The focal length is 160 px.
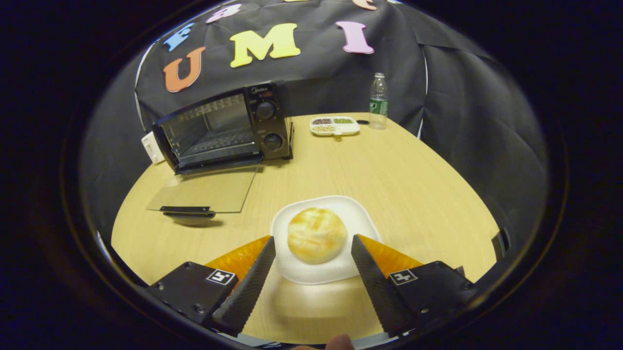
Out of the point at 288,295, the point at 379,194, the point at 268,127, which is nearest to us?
the point at 288,295

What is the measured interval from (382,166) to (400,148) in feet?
0.39

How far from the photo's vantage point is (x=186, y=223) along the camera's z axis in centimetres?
21.0

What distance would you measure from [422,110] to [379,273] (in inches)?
42.04

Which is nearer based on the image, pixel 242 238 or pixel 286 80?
pixel 242 238

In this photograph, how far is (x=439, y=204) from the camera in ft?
0.69

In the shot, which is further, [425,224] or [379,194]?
[379,194]

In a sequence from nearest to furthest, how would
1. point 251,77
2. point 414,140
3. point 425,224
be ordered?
point 425,224, point 414,140, point 251,77

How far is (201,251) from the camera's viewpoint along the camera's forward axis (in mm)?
179

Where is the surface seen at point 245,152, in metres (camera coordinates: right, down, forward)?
(-0.156, -0.070, 0.336)

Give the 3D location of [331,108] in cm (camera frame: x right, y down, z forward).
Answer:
(9.9, -40.5, 71.5)

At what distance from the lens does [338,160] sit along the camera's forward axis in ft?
1.12

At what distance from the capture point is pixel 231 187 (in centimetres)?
29.9

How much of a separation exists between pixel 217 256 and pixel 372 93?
1.982 feet

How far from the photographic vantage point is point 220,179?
32.4cm

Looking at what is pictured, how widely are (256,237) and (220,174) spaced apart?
228 millimetres

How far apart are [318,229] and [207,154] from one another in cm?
34.4

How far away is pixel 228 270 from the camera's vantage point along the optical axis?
0.08 metres

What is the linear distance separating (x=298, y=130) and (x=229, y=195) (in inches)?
12.93

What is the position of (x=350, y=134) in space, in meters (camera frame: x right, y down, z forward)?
(0.114, -0.149, 0.438)

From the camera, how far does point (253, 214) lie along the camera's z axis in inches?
9.51

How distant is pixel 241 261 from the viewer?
9.2cm

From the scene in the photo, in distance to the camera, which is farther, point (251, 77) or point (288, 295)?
point (251, 77)
